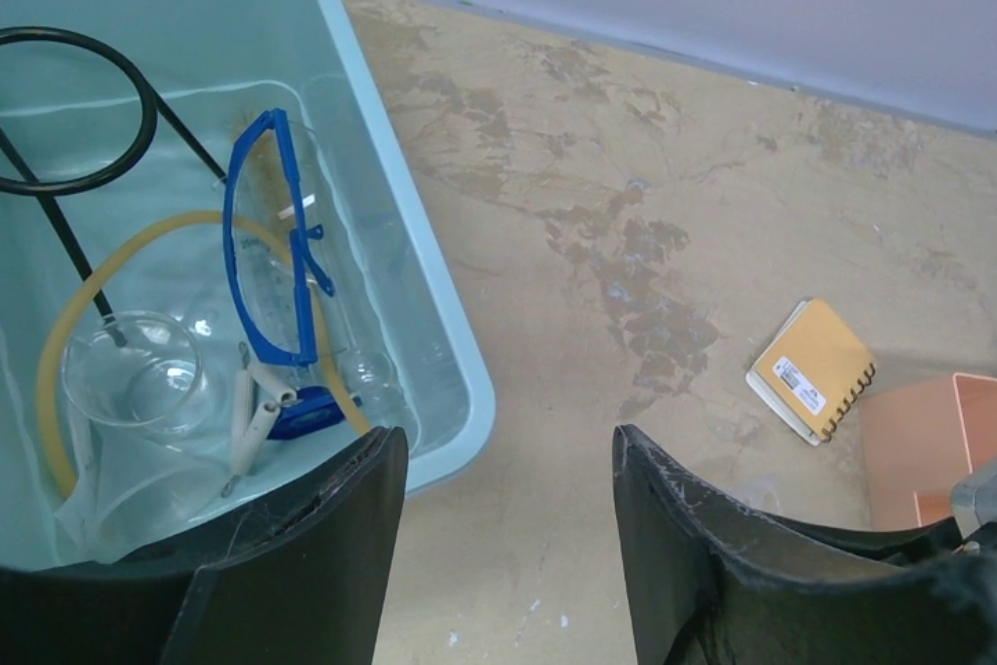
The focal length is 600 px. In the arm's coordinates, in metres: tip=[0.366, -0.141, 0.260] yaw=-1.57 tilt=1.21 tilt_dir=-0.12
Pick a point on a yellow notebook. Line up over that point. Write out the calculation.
Yellow notebook: pixel (813, 370)
Going straight down, the gripper lands at: (443, 484)
Offset right in the image: about 0.316 m
Offset up in the image: about 0.118 m
Image right, in the arm's axes = (cos(yaw), sin(yaw)) = (cos(-1.57), sin(-1.57)) = (0.001, -1.000)
Image up, in the arm's axes = (-sin(yaw), cos(yaw)) = (1.000, 0.001)
Move = offset right * image right + offset up * image up = 0.316 * (0.001, -1.000) + 0.118 * (1.000, 0.001) = (0.118, -0.316) m
New position = tip + move = (0.366, -0.141) + (0.118, -0.316) = (0.484, -0.457) m
Distance to move = sqrt(0.118^2 + (-0.316)^2) = 0.337 m
Lined up before moving (within 0.02 m)? 0.337 >= 0.02, so no
